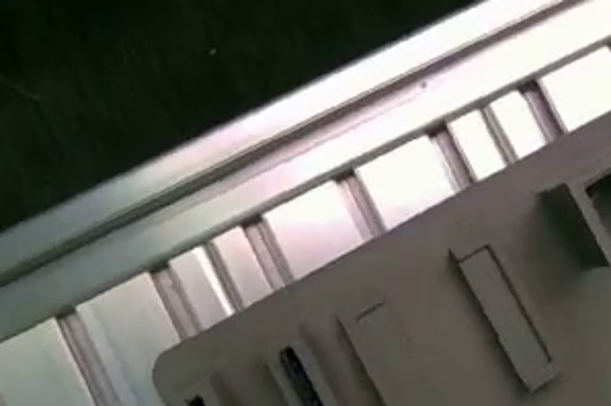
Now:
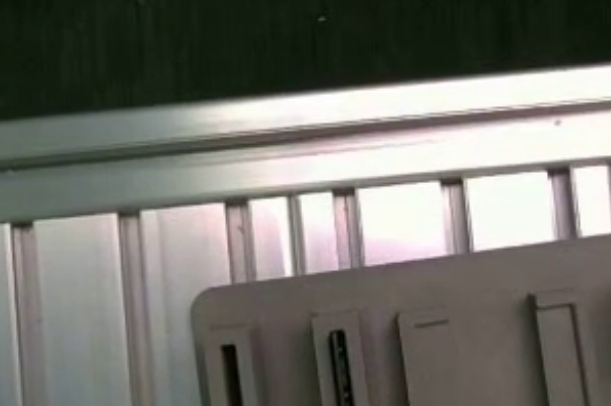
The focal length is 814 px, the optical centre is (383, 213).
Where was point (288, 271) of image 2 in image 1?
[228, 311]
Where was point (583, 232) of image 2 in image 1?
[479, 176]
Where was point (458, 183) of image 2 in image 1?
[351, 175]
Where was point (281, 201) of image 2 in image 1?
[199, 251]
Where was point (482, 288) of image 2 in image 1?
[405, 261]
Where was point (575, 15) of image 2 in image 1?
out of view
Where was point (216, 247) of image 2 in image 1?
[155, 314]
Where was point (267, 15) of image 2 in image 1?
[160, 67]
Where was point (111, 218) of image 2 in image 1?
[51, 323]
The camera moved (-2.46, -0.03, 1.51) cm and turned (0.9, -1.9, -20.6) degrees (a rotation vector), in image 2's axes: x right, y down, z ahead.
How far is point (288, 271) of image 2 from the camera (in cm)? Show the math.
Same point in image 1: (228, 311)
Lens distortion: small
Corrected for the turn = (228, 311) rotated by (-0.9, 1.9, 20.6) degrees = (228, 267)
Shift in x = 228 - 288 = -60 px
Pixels from centre = 228 - 383 = -155 px
Depth = (focal length × move right - pixels from centre × move ahead) / shift = (814 × (-2.46) - (-155) × 1.51) / (-60) = (-2002.44 - (-234.05)) / (-60) = -1768.39 / (-60) = 29.5 cm
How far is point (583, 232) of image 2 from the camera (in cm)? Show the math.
Same point in image 1: (479, 176)
Lens distortion: small
Corrected for the turn = (479, 176) rotated by (-0.9, 1.9, 20.6) degrees = (511, 229)
Shift in x = 511 - 583 = -72 px
Pixels from centre = 511 - 383 = 128 px
Depth = (focal length × move right - pixels from centre × move ahead) / shift = (814 × (-2.46) - 128 × 1.51) / (-72) = (-2002.44 - 193.28) / (-72) = -2195.72 / (-72) = 30.5 cm
